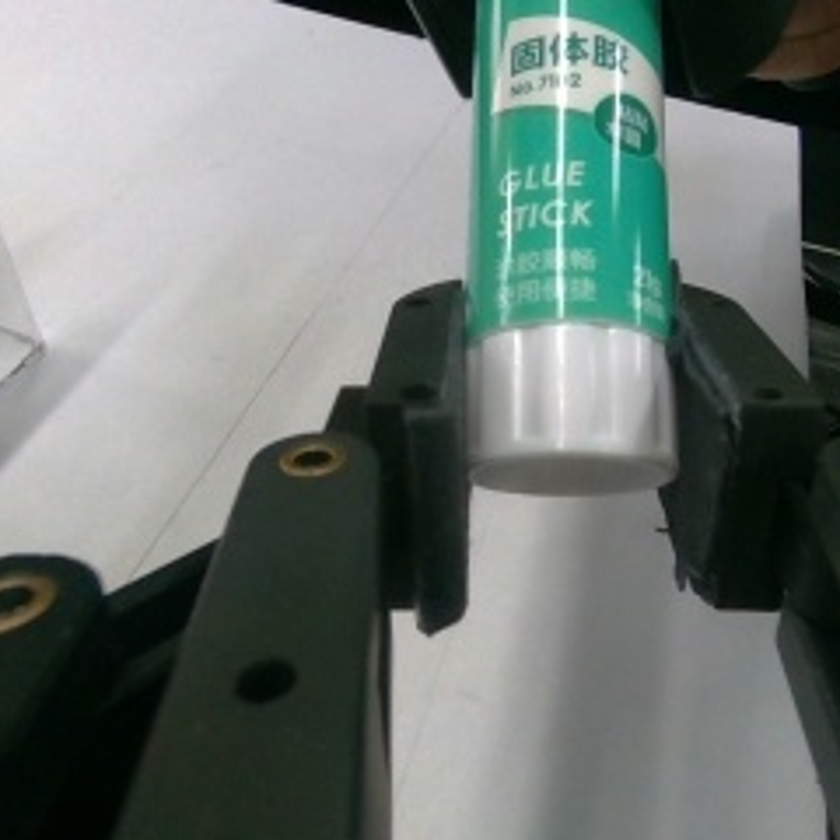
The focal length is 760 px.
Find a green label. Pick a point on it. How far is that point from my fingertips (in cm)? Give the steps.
Where the fingertips would meet: pixel (576, 463), depth ~ 11.2 cm
Green label: pixel (572, 183), depth ~ 10.4 cm
Ahead = object depth - fingertip depth = 10.4 - 11.2 = -0.8 cm
Right of the fingertips ~ -0.1 cm
Down from the fingertips ~ -3.9 cm
Distance = sqrt(ahead**2 + right**2 + down**2) = sqrt((-0.8)**2 + (-0.1)**2 + (-3.9)**2) = 4.0 cm
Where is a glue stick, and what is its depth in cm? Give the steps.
Pixel: (572, 306)
Edge pixels: (474, 248), (666, 248)
Size in the image = 666 - 474 = 192 px
Real size ~ 2.7 cm
Depth = focal length * real size / size in the image = 760 * 2.7 / 192 = 10.7 cm
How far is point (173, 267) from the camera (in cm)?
30.7
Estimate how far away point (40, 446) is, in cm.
23.9
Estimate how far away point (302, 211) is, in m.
0.346
